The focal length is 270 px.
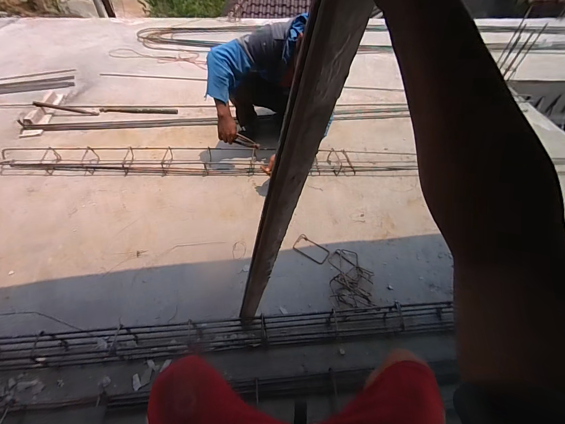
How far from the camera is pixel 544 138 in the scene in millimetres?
1964

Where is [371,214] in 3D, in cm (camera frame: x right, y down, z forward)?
(45.2, 1.1, 139.6)

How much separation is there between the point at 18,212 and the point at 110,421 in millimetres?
1266

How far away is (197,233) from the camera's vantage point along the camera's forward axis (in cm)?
132.7

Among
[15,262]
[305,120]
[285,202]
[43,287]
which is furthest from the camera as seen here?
[15,262]

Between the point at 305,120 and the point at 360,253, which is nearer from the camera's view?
the point at 305,120

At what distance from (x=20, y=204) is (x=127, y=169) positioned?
578mm

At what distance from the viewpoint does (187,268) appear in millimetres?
1188

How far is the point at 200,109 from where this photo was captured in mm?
2194

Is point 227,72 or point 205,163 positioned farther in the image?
point 205,163

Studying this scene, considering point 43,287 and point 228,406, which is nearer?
point 228,406

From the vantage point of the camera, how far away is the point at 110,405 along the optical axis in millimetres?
883

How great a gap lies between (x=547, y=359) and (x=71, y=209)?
1.850m

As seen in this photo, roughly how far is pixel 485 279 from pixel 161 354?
1.049m

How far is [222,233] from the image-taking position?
4.348 feet

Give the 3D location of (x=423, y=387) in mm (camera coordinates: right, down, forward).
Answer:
(299, 370, 580)

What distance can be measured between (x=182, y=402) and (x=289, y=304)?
0.604 metres

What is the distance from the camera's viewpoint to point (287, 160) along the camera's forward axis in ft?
1.176

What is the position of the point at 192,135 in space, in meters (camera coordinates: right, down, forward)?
(-0.636, -0.538, 1.936)

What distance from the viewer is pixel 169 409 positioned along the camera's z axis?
52.5cm

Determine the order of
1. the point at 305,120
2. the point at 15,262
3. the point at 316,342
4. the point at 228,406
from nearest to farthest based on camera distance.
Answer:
1. the point at 305,120
2. the point at 228,406
3. the point at 316,342
4. the point at 15,262

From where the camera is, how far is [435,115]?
23.5 cm

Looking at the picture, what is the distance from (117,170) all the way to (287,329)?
4.569 ft
